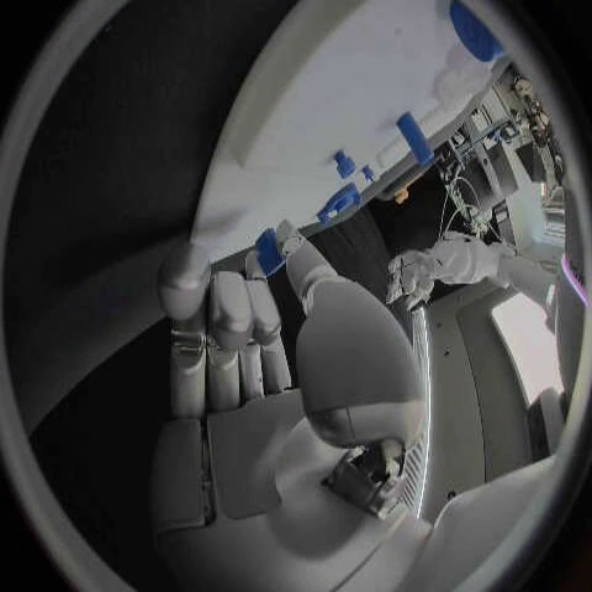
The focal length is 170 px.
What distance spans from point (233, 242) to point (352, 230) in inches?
67.12

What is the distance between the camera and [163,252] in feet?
0.345

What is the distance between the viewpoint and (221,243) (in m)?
0.151

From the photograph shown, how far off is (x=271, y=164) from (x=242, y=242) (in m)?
0.118

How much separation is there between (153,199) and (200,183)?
0.090 feet

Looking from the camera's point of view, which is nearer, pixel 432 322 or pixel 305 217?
pixel 305 217

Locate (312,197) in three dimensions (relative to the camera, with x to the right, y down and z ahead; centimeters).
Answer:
(2.9, -10.4, 20.6)

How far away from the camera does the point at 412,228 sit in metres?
2.411

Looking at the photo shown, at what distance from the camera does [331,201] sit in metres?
0.260

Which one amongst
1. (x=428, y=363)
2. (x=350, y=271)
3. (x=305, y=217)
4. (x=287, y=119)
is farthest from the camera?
(x=428, y=363)

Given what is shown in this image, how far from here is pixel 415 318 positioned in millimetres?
2772

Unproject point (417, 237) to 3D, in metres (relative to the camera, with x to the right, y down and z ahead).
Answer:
(2.262, -0.834, 2.400)

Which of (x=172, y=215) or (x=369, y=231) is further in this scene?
(x=369, y=231)

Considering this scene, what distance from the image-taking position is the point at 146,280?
11.2 centimetres

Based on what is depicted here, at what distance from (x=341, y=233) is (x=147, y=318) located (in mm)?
1520

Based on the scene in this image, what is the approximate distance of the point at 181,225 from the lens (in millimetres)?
97

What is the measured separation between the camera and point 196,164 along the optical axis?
0.067 meters

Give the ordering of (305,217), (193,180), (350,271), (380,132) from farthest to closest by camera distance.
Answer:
(350,271) > (305,217) > (380,132) > (193,180)

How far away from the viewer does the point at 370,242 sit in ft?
6.425

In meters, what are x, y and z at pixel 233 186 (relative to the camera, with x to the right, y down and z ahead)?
(-0.035, -0.053, 0.090)

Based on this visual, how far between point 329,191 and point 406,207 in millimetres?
3133

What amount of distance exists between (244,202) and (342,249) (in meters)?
1.404

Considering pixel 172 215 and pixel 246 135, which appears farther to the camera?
pixel 172 215
